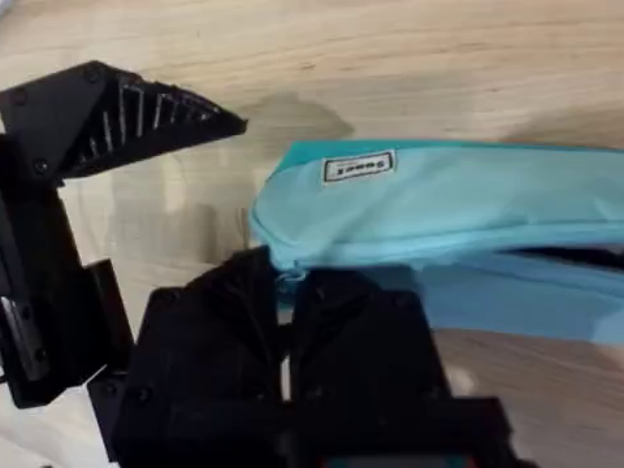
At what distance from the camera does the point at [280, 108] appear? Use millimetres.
337 millimetres.

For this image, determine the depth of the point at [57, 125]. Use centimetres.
19.4 centimetres.

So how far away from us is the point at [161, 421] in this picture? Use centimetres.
10.7 centimetres.

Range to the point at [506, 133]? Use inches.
10.9 inches.

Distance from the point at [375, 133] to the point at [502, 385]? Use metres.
0.170 metres.

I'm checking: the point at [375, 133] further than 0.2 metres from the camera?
Yep.

